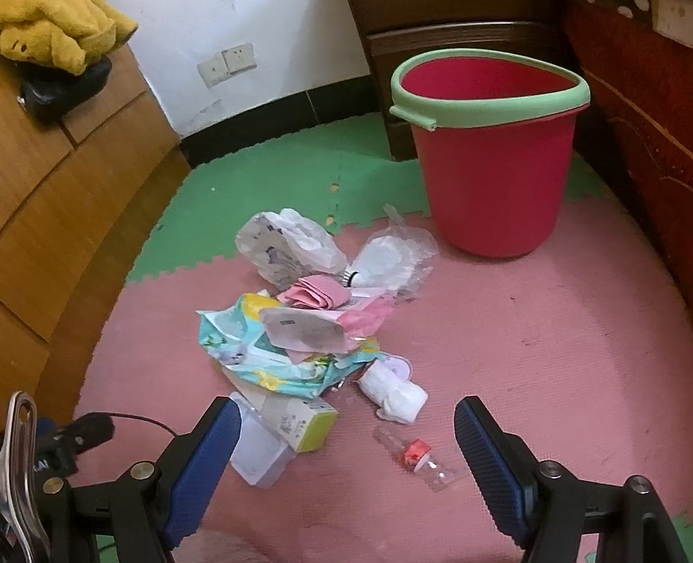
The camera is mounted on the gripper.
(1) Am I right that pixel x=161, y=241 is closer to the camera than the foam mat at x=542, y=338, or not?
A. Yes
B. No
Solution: B
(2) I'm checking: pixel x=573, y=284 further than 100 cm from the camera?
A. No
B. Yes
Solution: A
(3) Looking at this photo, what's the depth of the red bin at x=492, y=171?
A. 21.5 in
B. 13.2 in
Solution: B
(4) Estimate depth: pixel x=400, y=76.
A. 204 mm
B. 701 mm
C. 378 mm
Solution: C
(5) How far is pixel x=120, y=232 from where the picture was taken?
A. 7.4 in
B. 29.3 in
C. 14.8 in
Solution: B
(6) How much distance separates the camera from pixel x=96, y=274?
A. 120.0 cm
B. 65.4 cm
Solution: B
